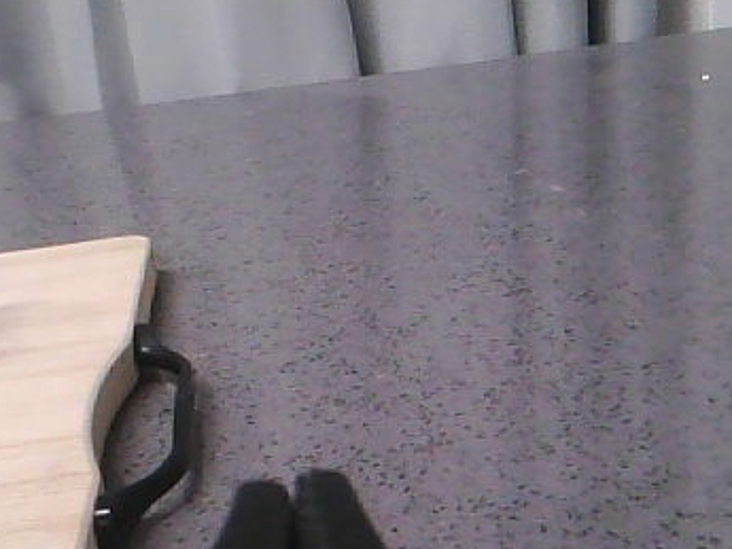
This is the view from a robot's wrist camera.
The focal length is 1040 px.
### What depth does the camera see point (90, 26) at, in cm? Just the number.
72.4

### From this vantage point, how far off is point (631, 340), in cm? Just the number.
34.4

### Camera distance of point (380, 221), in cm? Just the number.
46.6

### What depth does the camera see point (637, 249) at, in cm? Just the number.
41.0

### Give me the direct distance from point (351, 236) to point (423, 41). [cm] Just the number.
32.6

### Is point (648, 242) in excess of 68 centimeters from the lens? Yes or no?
no

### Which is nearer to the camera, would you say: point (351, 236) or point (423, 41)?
point (351, 236)

